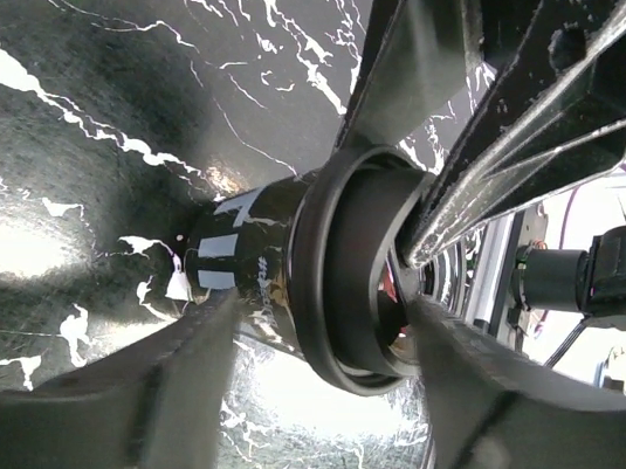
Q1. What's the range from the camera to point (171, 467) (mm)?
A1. About 82 mm.

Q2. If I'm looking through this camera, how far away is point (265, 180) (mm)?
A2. About 245 mm.

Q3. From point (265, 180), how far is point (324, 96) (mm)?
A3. About 71 mm.

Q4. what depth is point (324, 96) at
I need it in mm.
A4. About 276 mm.

